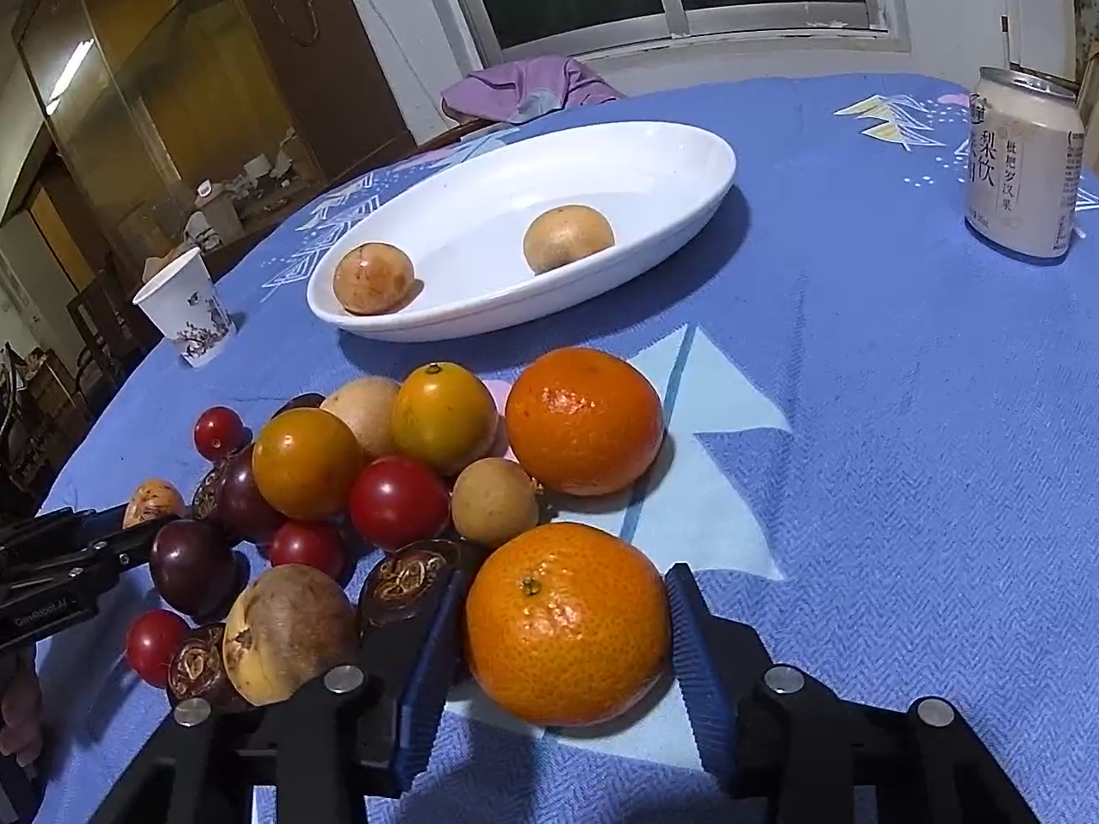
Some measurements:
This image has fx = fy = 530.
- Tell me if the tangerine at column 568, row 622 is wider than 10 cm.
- No
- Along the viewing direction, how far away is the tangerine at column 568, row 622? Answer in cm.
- 9.7 cm
